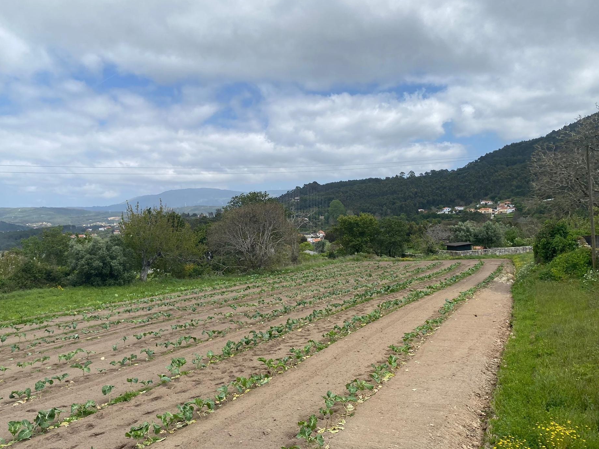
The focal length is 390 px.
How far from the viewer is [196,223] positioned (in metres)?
63.4

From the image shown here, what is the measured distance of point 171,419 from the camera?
595 centimetres

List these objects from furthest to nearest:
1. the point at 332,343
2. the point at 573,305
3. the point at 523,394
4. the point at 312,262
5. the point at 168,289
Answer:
the point at 312,262 > the point at 168,289 > the point at 573,305 > the point at 332,343 > the point at 523,394

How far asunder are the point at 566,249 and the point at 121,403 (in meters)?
23.1

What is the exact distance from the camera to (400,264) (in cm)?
4039

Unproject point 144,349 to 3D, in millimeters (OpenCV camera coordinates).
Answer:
(-4040, 3263, 10112)

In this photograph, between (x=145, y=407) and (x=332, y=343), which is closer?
(x=145, y=407)

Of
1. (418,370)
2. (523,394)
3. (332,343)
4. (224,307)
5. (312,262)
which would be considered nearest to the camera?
(523,394)

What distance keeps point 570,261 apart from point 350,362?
51.3 ft

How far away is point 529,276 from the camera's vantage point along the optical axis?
2207cm

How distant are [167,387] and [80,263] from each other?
23208 millimetres

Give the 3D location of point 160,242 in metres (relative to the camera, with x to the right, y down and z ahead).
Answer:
(-11.27, 1.46, 31.42)

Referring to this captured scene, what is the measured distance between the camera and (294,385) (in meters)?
7.41

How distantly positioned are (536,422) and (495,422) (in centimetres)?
54

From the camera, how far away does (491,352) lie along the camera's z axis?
30.2 ft

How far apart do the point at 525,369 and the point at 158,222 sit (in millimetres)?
28961

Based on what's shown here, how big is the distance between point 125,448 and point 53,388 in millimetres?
3576

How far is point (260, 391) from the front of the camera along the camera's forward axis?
716 centimetres

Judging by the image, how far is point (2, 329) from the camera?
567 inches

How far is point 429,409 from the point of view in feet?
20.0

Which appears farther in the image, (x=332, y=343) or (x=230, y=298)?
(x=230, y=298)

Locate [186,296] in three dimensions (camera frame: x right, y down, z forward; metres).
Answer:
(-6.19, 3.97, 21.34)

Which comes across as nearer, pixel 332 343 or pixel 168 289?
pixel 332 343
